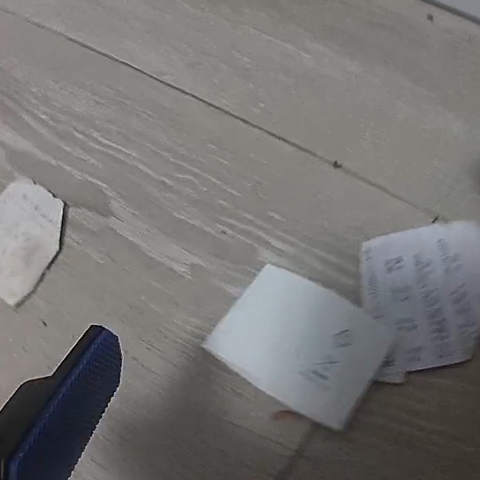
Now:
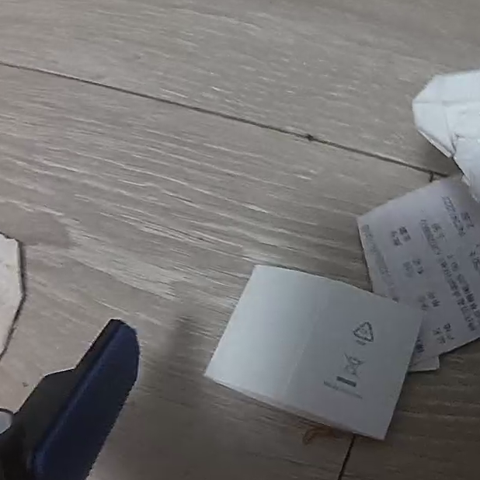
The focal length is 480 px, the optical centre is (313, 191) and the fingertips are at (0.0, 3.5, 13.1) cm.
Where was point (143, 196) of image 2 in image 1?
[181, 186]
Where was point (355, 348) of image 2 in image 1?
[333, 349]
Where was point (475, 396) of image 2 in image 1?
[427, 414]
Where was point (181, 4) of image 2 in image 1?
[246, 21]
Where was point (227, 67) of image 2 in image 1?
[275, 88]
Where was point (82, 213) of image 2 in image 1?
[125, 190]
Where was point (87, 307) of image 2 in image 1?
[112, 269]
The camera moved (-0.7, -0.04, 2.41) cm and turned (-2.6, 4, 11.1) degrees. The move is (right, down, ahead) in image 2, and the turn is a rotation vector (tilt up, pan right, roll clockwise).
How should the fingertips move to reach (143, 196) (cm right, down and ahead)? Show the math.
Same point in image 1: (181, 186)
Lens distortion: small
Without the rotation = (181, 186) rotated by (2.6, -4, -11.1) degrees = (144, 193)
Shift in y = 193 − 196 = -3 px, too small to triangulate
Depth ≈ 16.9 cm
Right of the camera ≈ -6.3 cm
Down from the camera ≈ 0.2 cm
From the fingertips = (right, down, depth) − fingertips = (-6.3, 0.2, 16.9) − (0.0, 3.5, 13.1) = (-6.3, -3.3, 3.8) cm
Would the fingertips close on that exact spot? no
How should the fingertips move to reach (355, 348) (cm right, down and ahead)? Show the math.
Same point in image 1: (333, 349)
Lens distortion: small
Without the rotation = (333, 349) rotated by (2.6, -4, -11.1) degrees = (327, 321)
Shift in x = 327 − 355 = -28 px
Pixels from centre = 327 − 313 = 14 px
Depth = (focal length × move right − pixels from centre × move ahead) ÷ shift = (480 × (-0.7) − 14 × 2.41) ÷ (-28) = (-336 − 33.74) ÷ (-28) = -369.74 ÷ (-28) = 13.2 cm
Right of the camera ≈ 1.2 cm
Down from the camera ≈ 4.5 cm
From the fingertips = (right, down, depth) − fingertips = (1.2, 4.5, 13.2) − (0.0, 3.5, 13.1) = (1.2, 1.0, 0.1) cm
Would the fingertips close on that exact spot? yes
